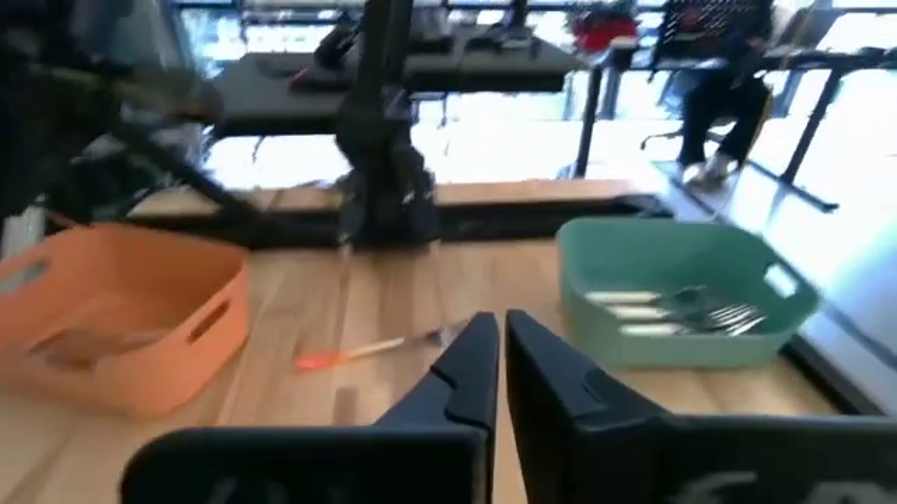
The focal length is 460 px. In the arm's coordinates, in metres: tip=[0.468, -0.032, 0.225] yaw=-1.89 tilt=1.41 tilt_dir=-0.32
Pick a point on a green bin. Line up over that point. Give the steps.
Green bin: at (662, 256)
Going straight down, the gripper lands: below the image
Gap right in the image ≈ 0.209 m
Gap up in the image ≈ 0.329 m
Image right, in the arm's axes = (cos(yaw), sin(yaw)) = (cos(-1.89), sin(-1.89)) = (-0.314, -0.949)
Image up, in the arm's axes = (-sin(yaw), cos(yaw)) = (0.949, -0.314)
Move = gap right * image right + gap up * image up = 0.209 * (-0.314, -0.949) + 0.329 * (0.949, -0.314) = (0.247, -0.302) m
New position = tip + move = (0.468, -0.032) + (0.247, -0.302) = (0.715, -0.334) m
Length of the move = sqrt(0.247^2 + (-0.302)^2) = 0.390 m
Lined up before moving (within 0.02 m)? 0.390 >= 0.02, so no
